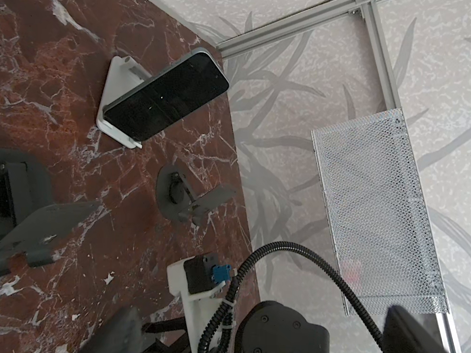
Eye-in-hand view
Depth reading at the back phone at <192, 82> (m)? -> 0.384 meters.
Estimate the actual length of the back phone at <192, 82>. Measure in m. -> 0.145 meters.
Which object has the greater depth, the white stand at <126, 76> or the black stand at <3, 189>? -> The white stand.
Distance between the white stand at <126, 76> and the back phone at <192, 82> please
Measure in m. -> 0.123 meters.
